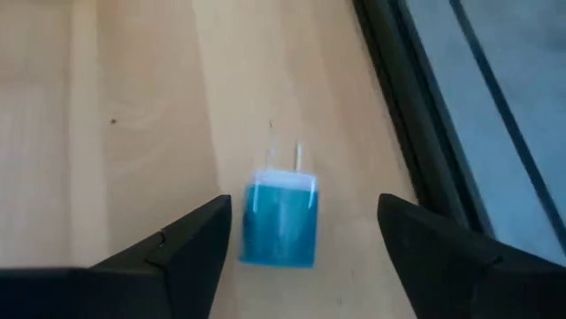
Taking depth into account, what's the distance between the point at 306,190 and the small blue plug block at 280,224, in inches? 0.6 inches
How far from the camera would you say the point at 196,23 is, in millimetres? 154 millimetres
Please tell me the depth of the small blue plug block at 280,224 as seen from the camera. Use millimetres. 102 millimetres
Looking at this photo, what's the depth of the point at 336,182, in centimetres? 14.5 centimetres
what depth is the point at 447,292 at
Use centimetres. 7.0 centimetres
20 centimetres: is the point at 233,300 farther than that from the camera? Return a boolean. false
